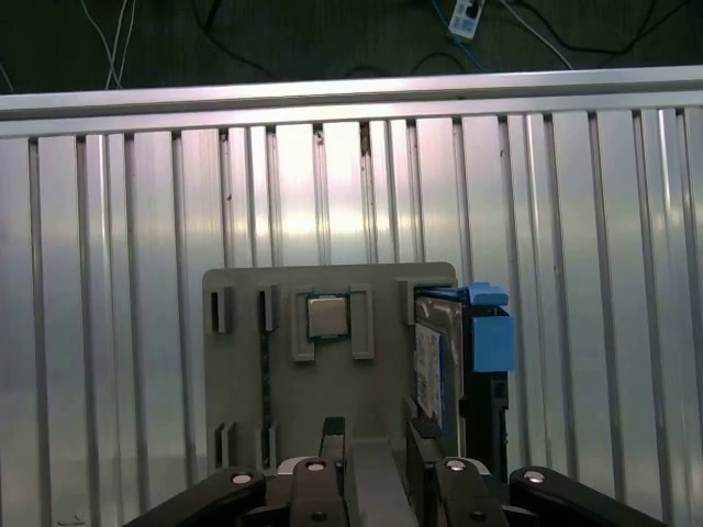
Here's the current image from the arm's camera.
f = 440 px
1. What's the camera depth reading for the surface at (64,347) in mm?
355 mm
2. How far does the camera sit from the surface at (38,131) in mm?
360 mm
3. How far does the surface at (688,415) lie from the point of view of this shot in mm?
367 mm
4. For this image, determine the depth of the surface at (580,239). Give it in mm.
371 mm
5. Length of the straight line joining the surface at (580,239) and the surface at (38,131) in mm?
467 mm
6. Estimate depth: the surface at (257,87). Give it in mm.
367 mm
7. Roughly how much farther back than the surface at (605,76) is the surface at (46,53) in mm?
840 mm
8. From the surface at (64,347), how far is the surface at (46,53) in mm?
1257 mm
